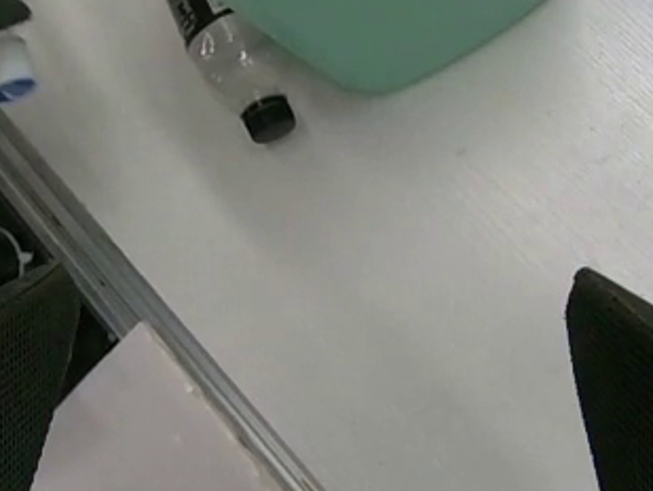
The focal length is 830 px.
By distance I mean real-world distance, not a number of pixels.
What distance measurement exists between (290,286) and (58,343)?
0.38m

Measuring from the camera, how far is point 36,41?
59.7cm

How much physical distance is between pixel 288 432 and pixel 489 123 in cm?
22.5

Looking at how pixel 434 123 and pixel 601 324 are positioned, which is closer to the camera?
pixel 601 324

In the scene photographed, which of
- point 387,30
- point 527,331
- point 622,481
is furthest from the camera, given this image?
point 527,331

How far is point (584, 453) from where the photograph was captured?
0.47 metres

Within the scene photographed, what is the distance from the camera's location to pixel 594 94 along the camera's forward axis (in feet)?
1.57

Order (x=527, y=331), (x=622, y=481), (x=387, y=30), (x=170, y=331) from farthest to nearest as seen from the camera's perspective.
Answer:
(x=170, y=331) > (x=527, y=331) > (x=387, y=30) > (x=622, y=481)

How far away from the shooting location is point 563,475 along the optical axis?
46.7 centimetres

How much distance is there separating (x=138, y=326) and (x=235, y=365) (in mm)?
72

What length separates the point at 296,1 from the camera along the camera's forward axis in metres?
0.34

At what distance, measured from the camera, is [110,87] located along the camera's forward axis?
0.57 m

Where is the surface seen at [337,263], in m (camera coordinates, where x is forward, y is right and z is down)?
(0.517, 0.007, 0.010)

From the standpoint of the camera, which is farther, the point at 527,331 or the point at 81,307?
the point at 81,307

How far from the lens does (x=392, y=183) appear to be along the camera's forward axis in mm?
510

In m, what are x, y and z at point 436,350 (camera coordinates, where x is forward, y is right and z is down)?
(0.494, 0.065, 0.061)

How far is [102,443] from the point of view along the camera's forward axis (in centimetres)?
55.0

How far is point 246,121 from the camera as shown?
501mm

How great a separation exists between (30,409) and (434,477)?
38.6 centimetres

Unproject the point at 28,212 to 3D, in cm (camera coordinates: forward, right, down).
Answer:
(58.8, -20.9, -2.4)

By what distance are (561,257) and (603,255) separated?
0.02m

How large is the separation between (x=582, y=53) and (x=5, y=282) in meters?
0.39

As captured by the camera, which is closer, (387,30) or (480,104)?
(387,30)
